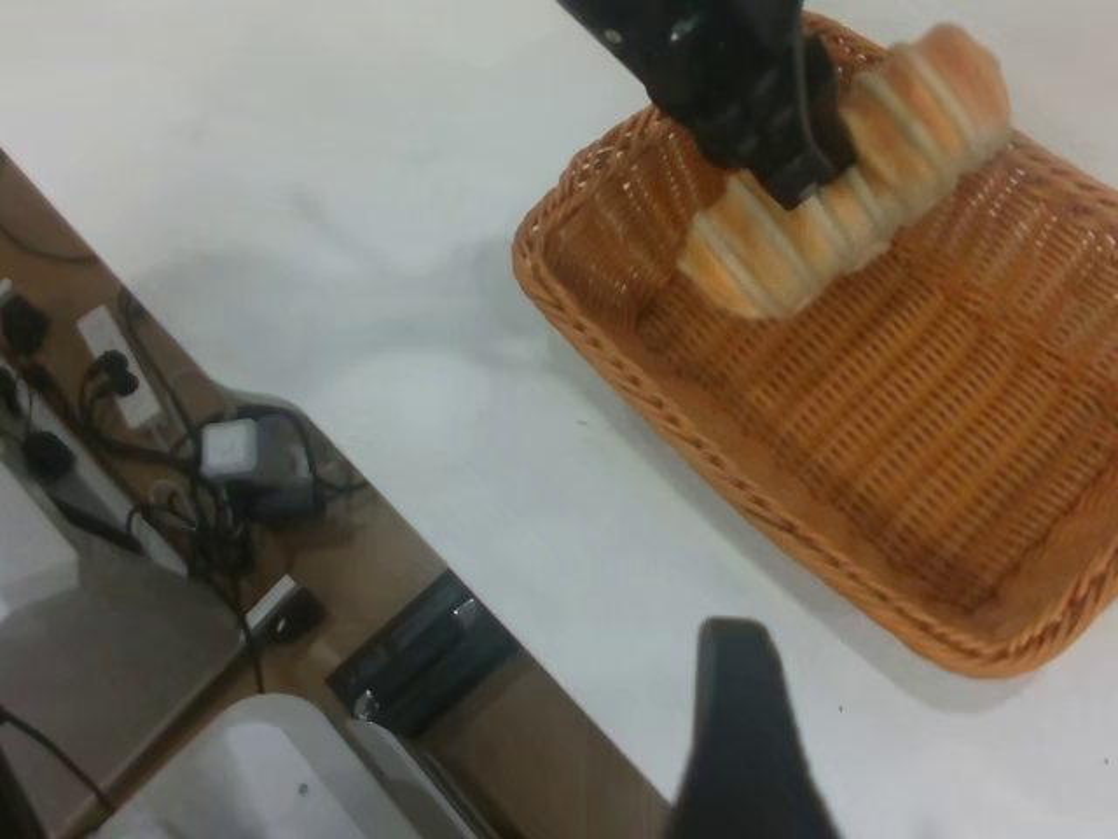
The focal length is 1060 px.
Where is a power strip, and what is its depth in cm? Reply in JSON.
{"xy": [137, 402], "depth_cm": 162.2}
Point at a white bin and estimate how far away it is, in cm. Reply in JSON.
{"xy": [282, 769], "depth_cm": 81.4}
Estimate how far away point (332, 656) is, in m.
1.421
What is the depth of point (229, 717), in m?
0.841
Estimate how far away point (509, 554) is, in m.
0.531
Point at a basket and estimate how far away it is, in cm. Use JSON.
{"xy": [752, 492], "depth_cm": 43.2}
